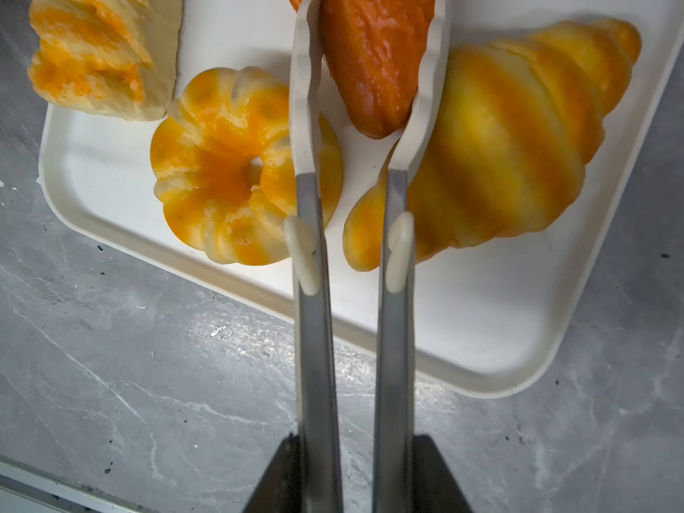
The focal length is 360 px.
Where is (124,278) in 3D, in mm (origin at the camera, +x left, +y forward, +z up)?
(138, 231, -13)

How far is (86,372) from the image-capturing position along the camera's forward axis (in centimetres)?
24.4

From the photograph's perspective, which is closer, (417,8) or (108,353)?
(417,8)

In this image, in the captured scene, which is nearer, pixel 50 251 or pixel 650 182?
pixel 650 182

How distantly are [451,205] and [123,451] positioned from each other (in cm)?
25.7

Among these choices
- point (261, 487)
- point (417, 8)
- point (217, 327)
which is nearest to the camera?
point (261, 487)

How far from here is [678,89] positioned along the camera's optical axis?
0.16 meters

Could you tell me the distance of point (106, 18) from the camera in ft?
0.56

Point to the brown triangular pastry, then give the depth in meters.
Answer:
[372, 44], 0.141 meters

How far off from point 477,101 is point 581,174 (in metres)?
0.05

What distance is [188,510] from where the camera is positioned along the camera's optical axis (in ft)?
0.78

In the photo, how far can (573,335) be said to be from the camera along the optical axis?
0.588 feet

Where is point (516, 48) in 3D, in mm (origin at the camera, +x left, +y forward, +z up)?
(-69, 138, 78)

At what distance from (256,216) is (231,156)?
0.03 metres

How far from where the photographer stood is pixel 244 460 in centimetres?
22.6

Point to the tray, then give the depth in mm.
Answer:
(482, 329), 185 mm

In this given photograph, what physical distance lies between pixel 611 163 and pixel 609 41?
52mm

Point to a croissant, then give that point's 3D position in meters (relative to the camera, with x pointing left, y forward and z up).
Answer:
[509,131], at (-0.063, 0.130, 0.044)

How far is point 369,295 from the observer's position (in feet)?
0.64

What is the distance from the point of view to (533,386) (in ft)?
0.61
